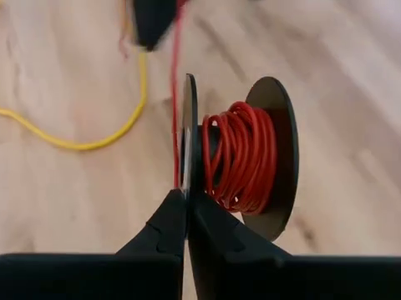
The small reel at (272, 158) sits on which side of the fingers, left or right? right
